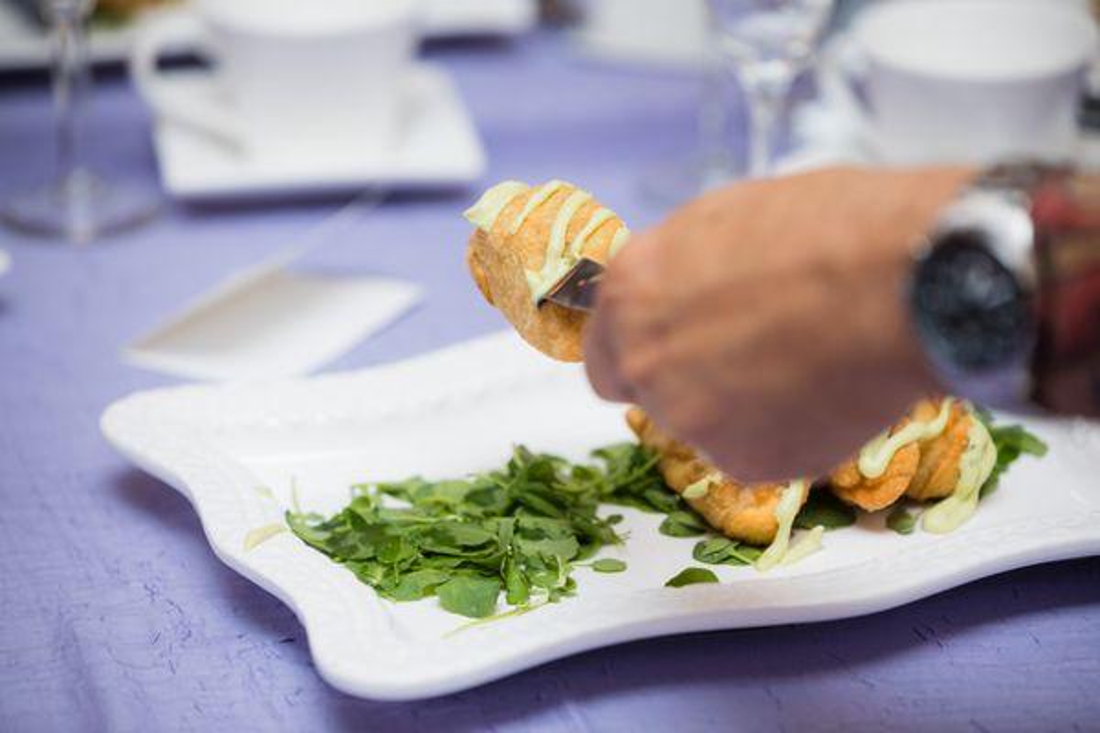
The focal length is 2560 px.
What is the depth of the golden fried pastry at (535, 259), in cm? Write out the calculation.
Edges: (551, 181), (551, 359)
Actual size ≈ 6.4 cm
Size in the image = 359 - 181 = 178 px
Distance from the camera = focal length · actual size / size in the image = 2560 · 6.4 / 178 = 92.0 cm
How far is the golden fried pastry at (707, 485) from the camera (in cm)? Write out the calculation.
Edges: (625, 420), (789, 502)
Actual size ≈ 6.7 cm
Size in the image = √((789 - 625)² + (502 - 420)²) = 183 px
Distance from the camera = focal length · actual size / size in the image = 2560 · 6.7 / 183 = 93.7 cm
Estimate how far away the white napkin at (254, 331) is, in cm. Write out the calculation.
Edges: (142, 335), (404, 312)
Actual size ≈ 11.2 cm
Size in the image = √((404 - 142)² + (335 - 312)²) = 263 px
Distance from the camera = focal length · actual size / size in the image = 2560 · 11.2 / 263 = 109.0 cm
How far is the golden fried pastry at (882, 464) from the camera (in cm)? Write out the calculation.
Edges: (848, 504), (975, 408)
Actual size ≈ 5.9 cm
Size in the image = √((975 - 848)² + (504 - 408)²) = 159 px
Distance from the camera = focal length · actual size / size in the image = 2560 · 5.9 / 159 = 95.0 cm
